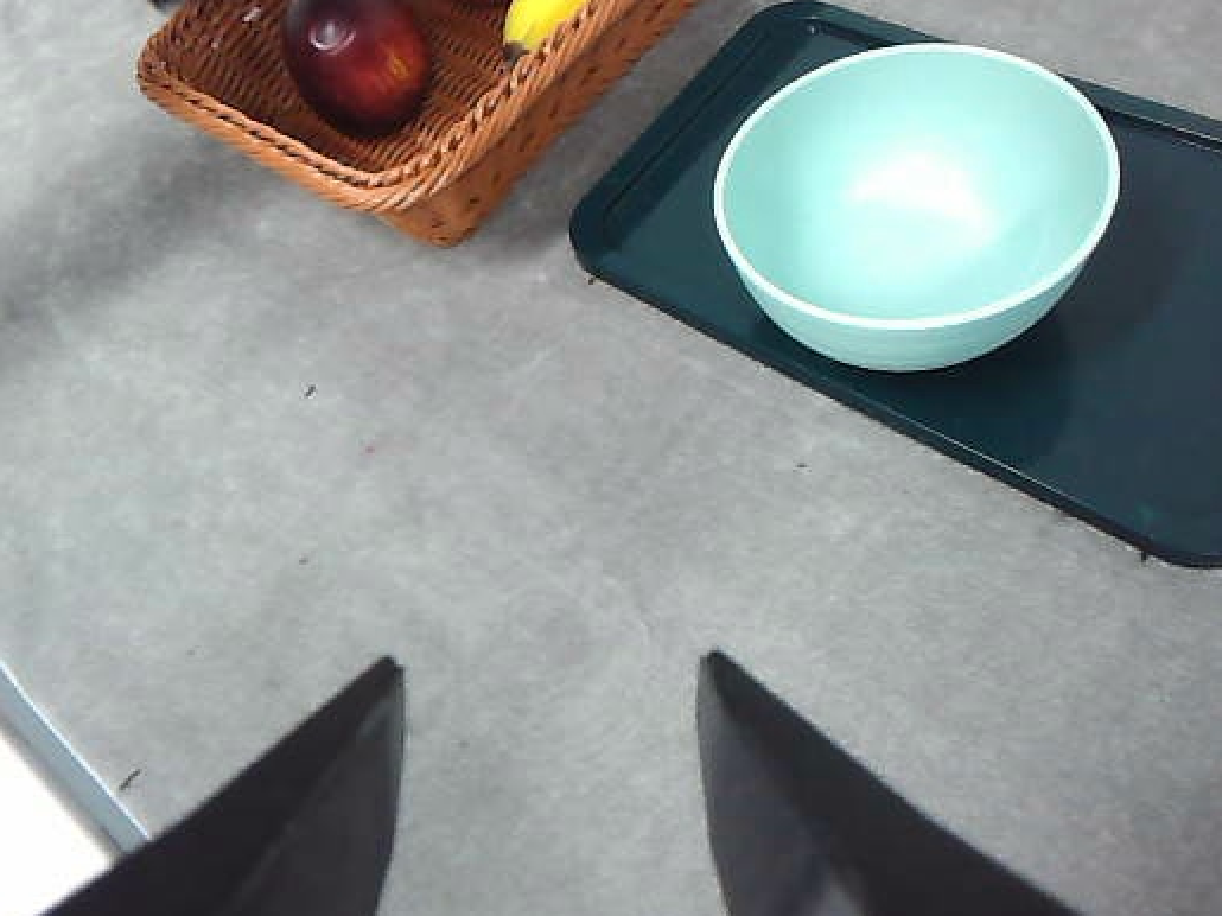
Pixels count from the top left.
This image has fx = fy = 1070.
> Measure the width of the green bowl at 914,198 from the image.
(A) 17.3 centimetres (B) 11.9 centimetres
(B) 11.9 centimetres
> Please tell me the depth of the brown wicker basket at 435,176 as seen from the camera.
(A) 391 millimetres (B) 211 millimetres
(A) 391 millimetres
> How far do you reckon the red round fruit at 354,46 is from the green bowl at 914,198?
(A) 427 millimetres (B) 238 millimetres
(B) 238 millimetres
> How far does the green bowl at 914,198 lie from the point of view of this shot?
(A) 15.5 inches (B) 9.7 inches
(A) 15.5 inches
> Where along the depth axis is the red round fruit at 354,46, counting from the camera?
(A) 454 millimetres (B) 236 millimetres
(A) 454 millimetres
